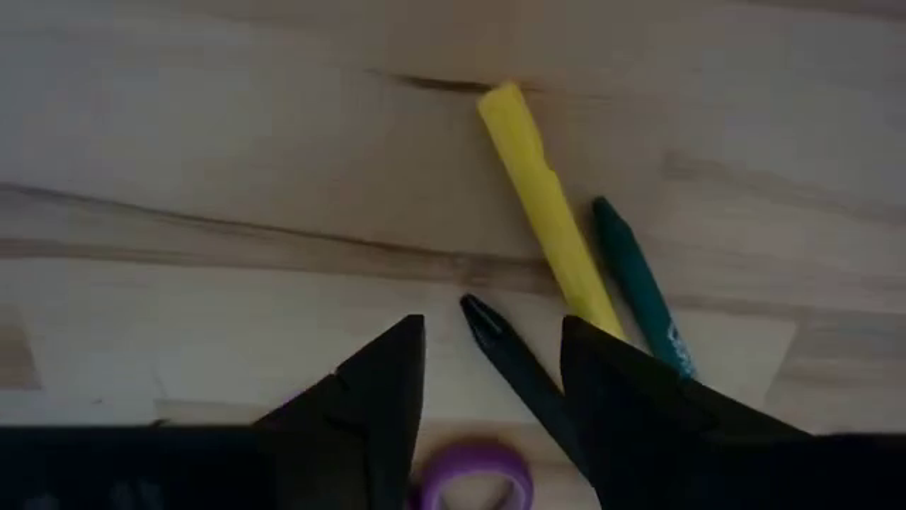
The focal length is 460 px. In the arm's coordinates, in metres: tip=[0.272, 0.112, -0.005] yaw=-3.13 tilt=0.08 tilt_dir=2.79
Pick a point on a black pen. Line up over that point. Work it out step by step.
Black pen: at (517, 371)
Where the gripper would land: (493, 322)
Error right in the image ~ 0.007 m
Error up in the image ~ -0.014 m
Image right, in the arm's axes = (cos(yaw), sin(yaw)) = (cos(-3.13), sin(-3.13)) = (-1.000, -0.012)
Image up, in the arm's axes = (-sin(yaw), cos(yaw)) = (0.012, -1.000)
Move = error right * image right + error up * image up = 0.007 * (-1.000, -0.012) + (-0.014) * (0.012, -1.000) = (-0.007, 0.014) m
Goal = tip + move = (0.272, 0.112) + (-0.007, 0.014) = (0.265, 0.126) m
Length of the move = sqrt((-0.007)**2 + 0.014**2) = 0.016 m
Lined up to begin with (within 0.02 m)? 0.016 < 0.02, so yes
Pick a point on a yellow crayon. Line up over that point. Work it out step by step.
Yellow crayon: at (549, 213)
Where the gripper would land: (493, 322)
Error right in the image ~ 0.010 m
Error up in the image ~ 0.030 m
Image right, in the arm's axes = (cos(yaw), sin(yaw)) = (cos(-3.13), sin(-3.13)) = (-1.000, -0.012)
Image up, in the arm's axes = (-sin(yaw), cos(yaw)) = (0.012, -1.000)
Move = error right * image right + error up * image up = 0.010 * (-1.000, -0.012) + 0.030 * (0.012, -1.000) = (-0.010, -0.030) m
Goal = tip + move = (0.272, 0.112) + (-0.010, -0.030) = (0.262, 0.082) m
Length of the move = sqrt((-0.010)**2 + (-0.030)**2) = 0.032 m
Lined up to begin with (within 0.02 m)? 0.032 >= 0.02, so no
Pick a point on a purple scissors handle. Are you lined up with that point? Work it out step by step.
Purple scissors handle: at (479, 475)
Where the gripper would land: (493, 322)
Error right in the image ~ -0.003 m
Error up in the image ~ -0.058 m
Image right, in the arm's axes = (cos(yaw), sin(yaw)) = (cos(-3.13), sin(-3.13)) = (-1.000, -0.012)
Image up, in the arm's axes = (-sin(yaw), cos(yaw)) = (0.012, -1.000)
Move = error right * image right + error up * image up = -0.003 * (-1.000, -0.012) + (-0.058) * (0.012, -1.000) = (0.002, 0.058) m
Goal = tip + move = (0.272, 0.112) + (0.002, 0.058) = (0.274, 0.170) m
Length of the move = sqrt(0.002**2 + 0.058**2) = 0.058 m
Lined up (within 0.02 m)? 0.058 >= 0.02, so no
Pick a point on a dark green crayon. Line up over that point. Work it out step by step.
Dark green crayon: at (640, 284)
Where the gripper would land: (493, 322)
Error right in the image ~ 0.035 m
Error up in the image ~ 0.012 m
Image right, in the arm's axes = (cos(yaw), sin(yaw)) = (cos(-3.13), sin(-3.13)) = (-1.000, -0.012)
Image up, in the arm's axes = (-sin(yaw), cos(yaw)) = (0.012, -1.000)
Move = error right * image right + error up * image up = 0.035 * (-1.000, -0.012) + 0.012 * (0.012, -1.000) = (-0.035, -0.012) m
Goal = tip + move = (0.272, 0.112) + (-0.035, -0.012) = (0.237, 0.100) m
Length of the move = sqrt((-0.035)**2 + (-0.012)**2) = 0.037 m
Lined up to begin with (within 0.02 m)? 0.037 >= 0.02, so no
